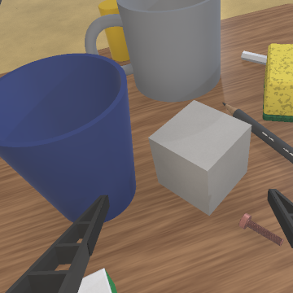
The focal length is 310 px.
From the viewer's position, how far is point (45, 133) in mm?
216

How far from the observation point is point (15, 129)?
19.5 cm

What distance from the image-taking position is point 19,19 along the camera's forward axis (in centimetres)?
49.3

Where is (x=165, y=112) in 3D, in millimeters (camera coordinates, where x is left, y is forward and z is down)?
(-18, 282, -32)

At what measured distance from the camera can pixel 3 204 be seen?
23.7cm

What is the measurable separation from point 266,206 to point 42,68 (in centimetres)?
16.7

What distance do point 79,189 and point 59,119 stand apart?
6.5 centimetres

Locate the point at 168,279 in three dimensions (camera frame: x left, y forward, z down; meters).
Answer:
(-0.013, 0.176, 0.076)

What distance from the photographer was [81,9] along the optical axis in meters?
0.490

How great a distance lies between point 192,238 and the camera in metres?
0.190

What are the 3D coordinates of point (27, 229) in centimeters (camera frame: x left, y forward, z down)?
(7.9, 21.8, 5.6)

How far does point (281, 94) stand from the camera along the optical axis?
0.228 m

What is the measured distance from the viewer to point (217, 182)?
18.5 centimetres

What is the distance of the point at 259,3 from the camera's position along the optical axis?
1.372ft
